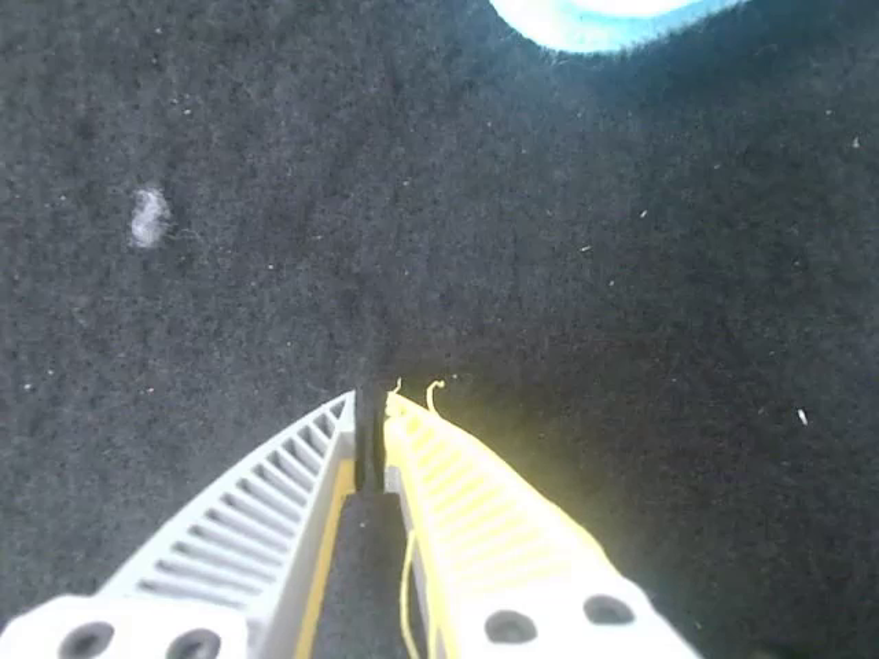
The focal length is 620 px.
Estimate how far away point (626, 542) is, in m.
0.141
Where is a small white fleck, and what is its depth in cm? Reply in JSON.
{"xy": [149, 214], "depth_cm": 15.2}
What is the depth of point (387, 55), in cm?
15.4
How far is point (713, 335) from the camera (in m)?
0.143
